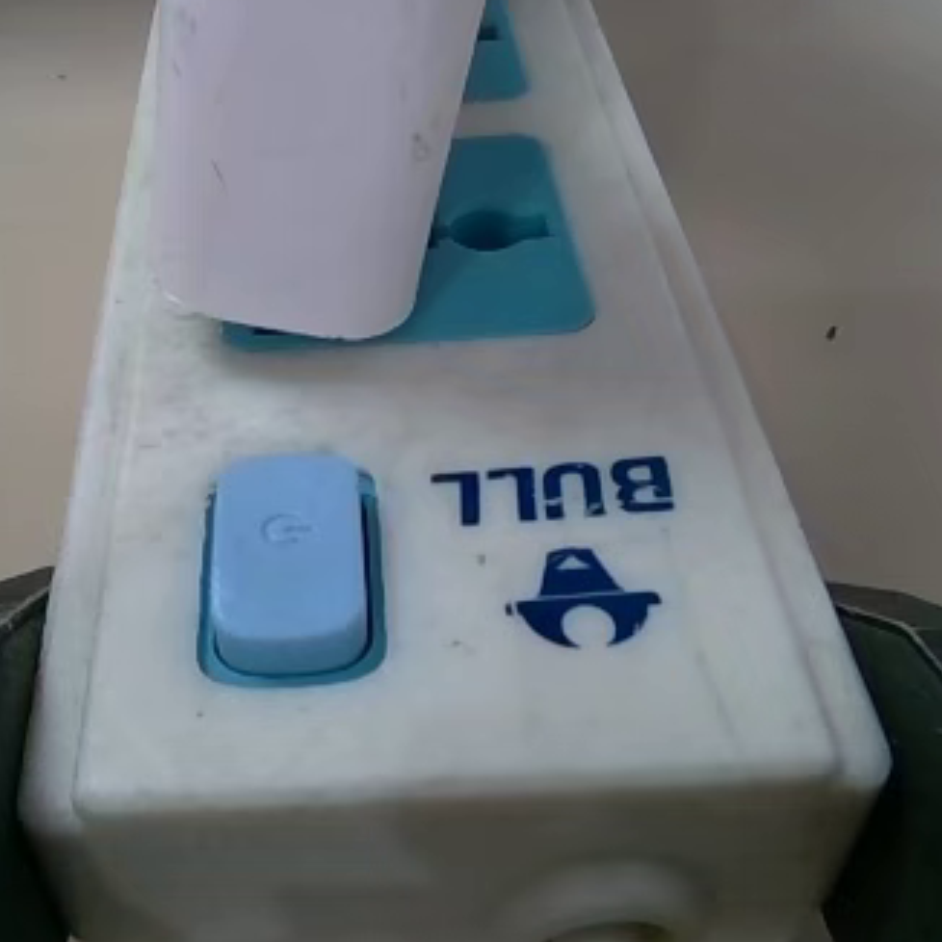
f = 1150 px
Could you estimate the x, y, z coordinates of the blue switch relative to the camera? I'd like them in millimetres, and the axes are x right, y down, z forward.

(-3, 6, 77)

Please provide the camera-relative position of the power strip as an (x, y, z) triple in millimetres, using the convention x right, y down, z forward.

(17, 14, 71)

